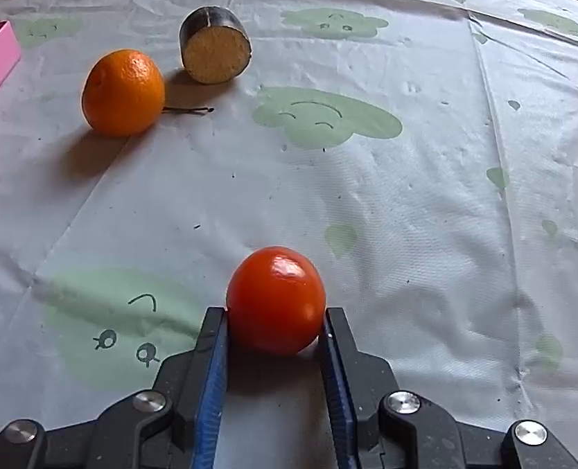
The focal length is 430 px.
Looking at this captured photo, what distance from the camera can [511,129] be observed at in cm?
18.5

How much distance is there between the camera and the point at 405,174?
6.60 inches

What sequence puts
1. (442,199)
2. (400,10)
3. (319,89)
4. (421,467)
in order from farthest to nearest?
(400,10)
(319,89)
(442,199)
(421,467)

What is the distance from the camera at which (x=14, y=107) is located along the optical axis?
0.204 meters

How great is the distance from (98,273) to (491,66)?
23.4 cm

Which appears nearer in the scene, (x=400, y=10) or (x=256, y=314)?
(x=256, y=314)

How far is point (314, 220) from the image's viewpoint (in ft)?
0.506

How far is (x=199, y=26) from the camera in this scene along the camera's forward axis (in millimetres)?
186

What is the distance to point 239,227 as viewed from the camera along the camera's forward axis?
15.3cm

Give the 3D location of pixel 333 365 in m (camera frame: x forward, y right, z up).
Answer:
(0.097, 0.011, -0.031)

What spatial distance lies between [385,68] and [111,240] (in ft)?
0.538

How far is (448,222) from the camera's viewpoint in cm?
15.2

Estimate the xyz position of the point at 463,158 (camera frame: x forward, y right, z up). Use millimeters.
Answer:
(173, 76, 32)

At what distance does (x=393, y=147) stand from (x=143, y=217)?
0.352 ft

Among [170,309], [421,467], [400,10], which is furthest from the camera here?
[400,10]

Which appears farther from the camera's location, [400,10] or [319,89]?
[400,10]

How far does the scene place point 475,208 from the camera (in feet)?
0.514

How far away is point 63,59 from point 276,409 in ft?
0.809

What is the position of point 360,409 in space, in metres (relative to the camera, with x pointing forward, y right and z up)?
(0.079, 0.014, -0.035)

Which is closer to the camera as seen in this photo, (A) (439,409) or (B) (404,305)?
(A) (439,409)

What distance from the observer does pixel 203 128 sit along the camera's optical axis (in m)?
0.186

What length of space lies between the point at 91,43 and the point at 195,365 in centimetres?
24.3

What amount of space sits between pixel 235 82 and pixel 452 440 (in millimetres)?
190
